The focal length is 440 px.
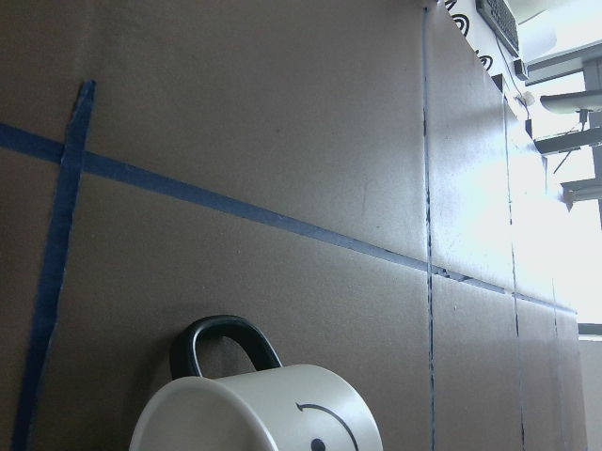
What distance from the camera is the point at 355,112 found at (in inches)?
15.91

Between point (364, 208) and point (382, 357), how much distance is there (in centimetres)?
13.7

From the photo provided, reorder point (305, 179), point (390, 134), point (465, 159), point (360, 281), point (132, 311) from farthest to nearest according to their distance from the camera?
point (465, 159)
point (390, 134)
point (360, 281)
point (305, 179)
point (132, 311)

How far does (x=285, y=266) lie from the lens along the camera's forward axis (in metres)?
0.305

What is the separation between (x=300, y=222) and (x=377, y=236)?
0.383 ft

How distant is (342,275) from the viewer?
36.0cm

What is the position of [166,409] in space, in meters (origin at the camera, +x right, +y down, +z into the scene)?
(-0.058, 0.079, 0.188)

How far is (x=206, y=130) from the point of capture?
0.262 meters

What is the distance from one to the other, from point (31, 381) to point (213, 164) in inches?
5.68

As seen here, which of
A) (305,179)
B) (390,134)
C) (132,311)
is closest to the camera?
(132,311)

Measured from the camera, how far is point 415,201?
48.8 cm

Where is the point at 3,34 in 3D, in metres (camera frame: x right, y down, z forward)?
(-0.124, -0.081, 0.180)

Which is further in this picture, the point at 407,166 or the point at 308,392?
the point at 407,166

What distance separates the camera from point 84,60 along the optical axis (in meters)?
0.207

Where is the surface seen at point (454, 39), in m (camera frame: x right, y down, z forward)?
(0.234, -0.285, 0.663)

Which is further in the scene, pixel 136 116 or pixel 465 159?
pixel 465 159

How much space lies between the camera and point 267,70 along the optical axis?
12.26 inches

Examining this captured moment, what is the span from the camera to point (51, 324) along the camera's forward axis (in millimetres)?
183

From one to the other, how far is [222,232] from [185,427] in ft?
0.367

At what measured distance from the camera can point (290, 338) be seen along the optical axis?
0.300 m

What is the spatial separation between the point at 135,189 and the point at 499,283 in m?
0.657

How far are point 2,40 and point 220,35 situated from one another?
13.1 cm

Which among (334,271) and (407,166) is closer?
(334,271)
